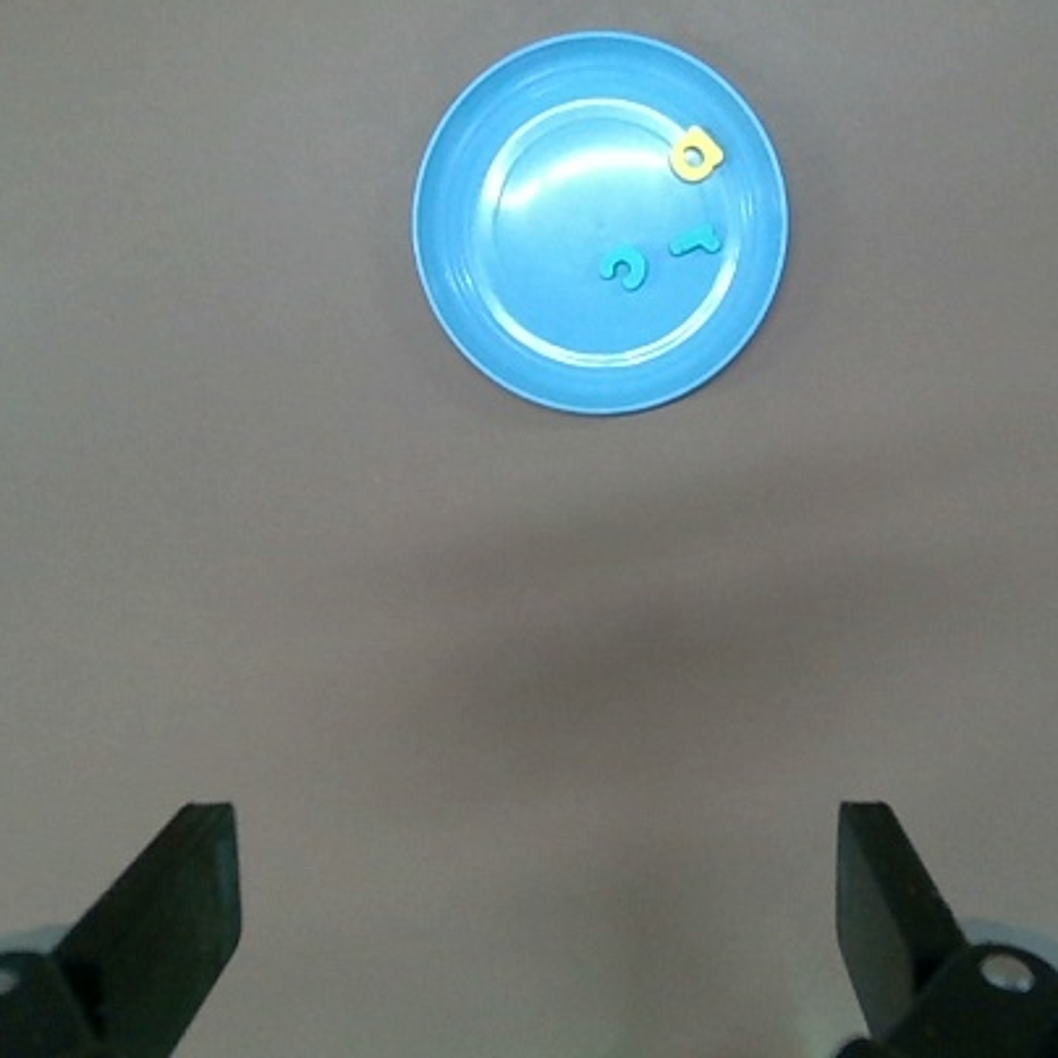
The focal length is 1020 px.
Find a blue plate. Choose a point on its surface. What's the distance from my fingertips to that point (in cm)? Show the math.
Where the fingertips would meet: at (541, 824), depth ≈ 16.4 cm
Blue plate: at (601, 278), depth ≈ 55.4 cm
Ahead = object depth − fingertip depth = 55.4 − 16.4 = 39.0 cm
Right of the fingertips ≈ 0.8 cm
Down from the fingertips ≈ -15.1 cm
Distance = √(ahead² + right² + down²) = √(39.0² + 0.8² + (-15.1)²) = 41.8 cm
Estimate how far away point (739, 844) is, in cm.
61.6
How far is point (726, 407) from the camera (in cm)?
57.2
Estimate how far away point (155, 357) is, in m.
0.575
